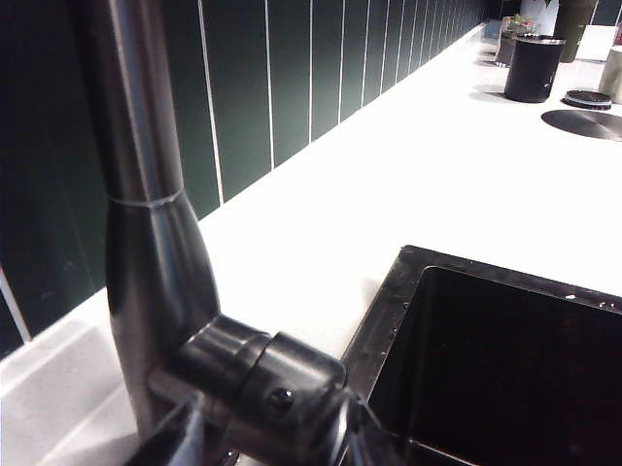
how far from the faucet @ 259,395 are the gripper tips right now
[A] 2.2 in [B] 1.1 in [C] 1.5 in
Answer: A
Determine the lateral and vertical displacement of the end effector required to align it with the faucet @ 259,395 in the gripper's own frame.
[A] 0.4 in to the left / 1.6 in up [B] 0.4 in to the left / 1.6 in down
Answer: B
